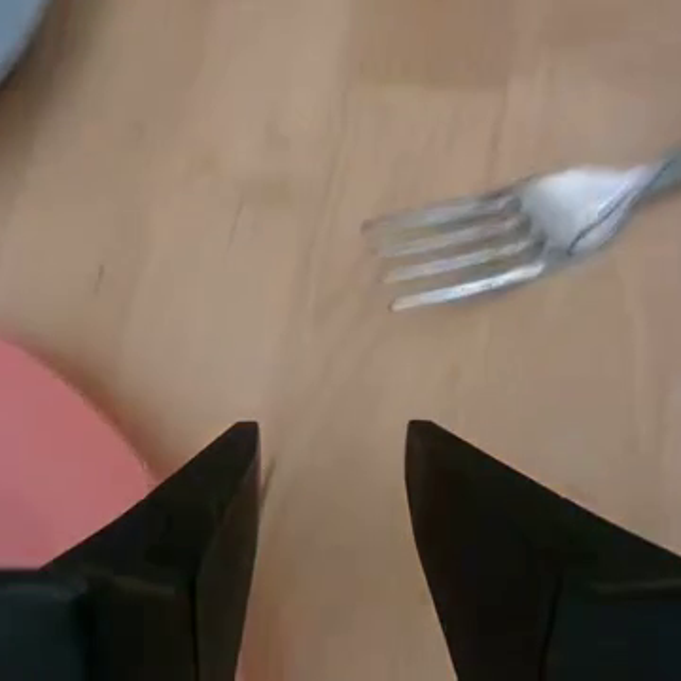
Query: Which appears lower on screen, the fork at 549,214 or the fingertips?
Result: the fingertips
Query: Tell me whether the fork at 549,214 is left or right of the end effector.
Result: right
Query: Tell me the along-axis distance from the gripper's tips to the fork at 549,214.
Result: about 63 mm
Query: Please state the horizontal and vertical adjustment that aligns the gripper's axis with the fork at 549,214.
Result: right by 61 mm, up by 34 mm
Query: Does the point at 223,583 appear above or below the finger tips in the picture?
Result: below
